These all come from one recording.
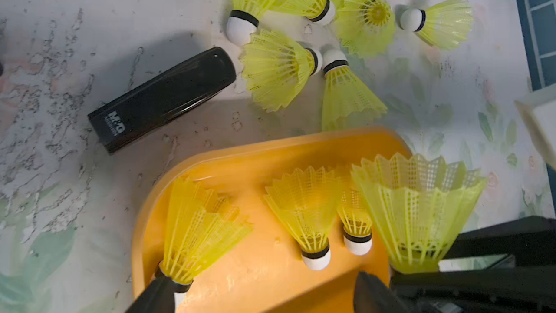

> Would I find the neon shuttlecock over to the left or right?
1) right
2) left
1
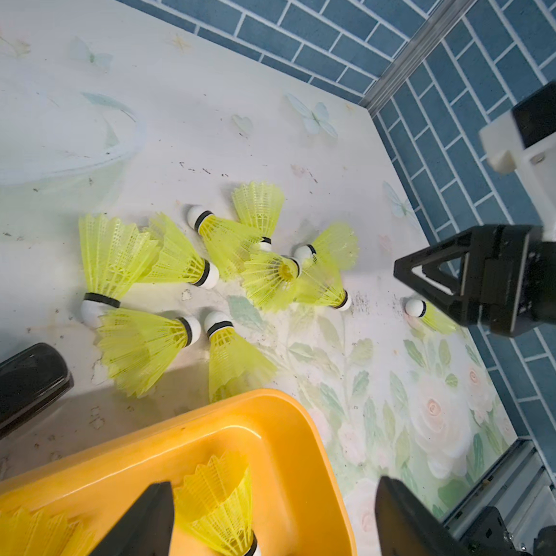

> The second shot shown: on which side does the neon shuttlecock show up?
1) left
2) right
1
